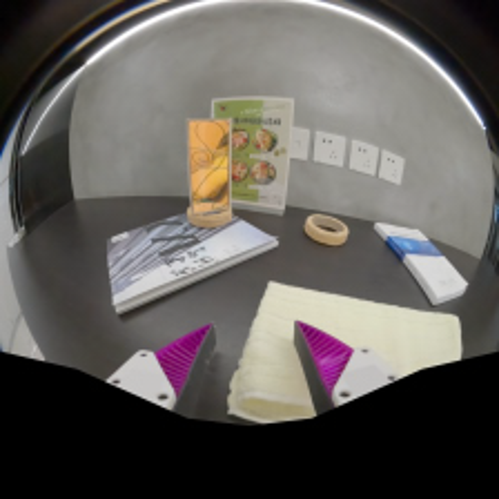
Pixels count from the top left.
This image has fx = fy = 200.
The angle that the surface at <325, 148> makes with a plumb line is 2°.
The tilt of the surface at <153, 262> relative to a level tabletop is 2°.
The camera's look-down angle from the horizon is 34°.
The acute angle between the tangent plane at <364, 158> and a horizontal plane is 88°.
